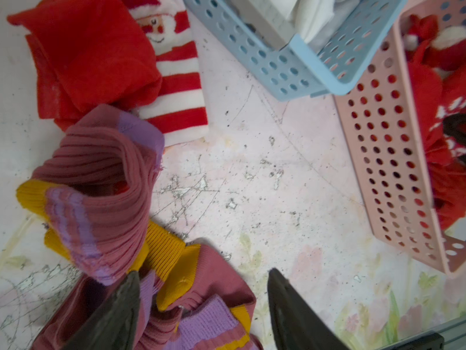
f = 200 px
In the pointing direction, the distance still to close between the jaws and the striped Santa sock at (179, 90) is 123 mm.
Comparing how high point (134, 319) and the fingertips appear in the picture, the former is lower.
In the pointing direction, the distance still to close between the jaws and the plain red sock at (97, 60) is 114 mm.
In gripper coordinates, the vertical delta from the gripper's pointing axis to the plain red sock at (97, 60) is 90 mm up.
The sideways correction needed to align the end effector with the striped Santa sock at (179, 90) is 21 mm left.
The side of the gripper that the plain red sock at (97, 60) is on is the left.
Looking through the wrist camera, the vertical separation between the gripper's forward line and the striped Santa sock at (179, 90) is 68 mm up.
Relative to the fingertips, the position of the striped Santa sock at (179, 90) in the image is higher.
